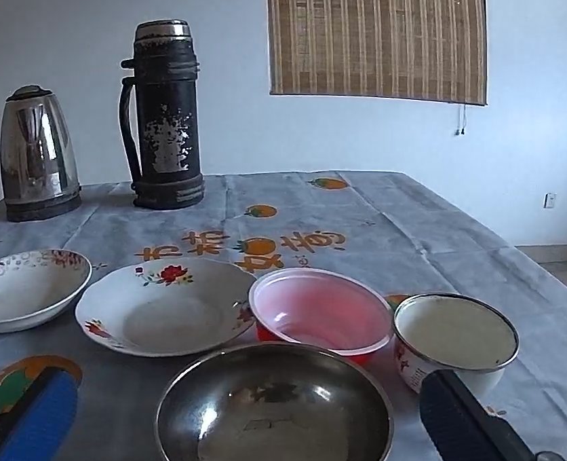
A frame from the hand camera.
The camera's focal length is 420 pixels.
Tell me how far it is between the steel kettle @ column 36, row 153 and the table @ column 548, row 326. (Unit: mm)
About 825 millimeters

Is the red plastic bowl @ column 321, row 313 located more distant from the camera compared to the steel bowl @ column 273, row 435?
Yes

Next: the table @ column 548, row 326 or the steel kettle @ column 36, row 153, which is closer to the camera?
The table

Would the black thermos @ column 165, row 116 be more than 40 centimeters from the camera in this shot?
Yes

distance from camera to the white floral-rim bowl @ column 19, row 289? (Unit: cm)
About 43.1 centimeters

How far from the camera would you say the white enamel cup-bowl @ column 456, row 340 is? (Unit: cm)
About 33.7 centimeters

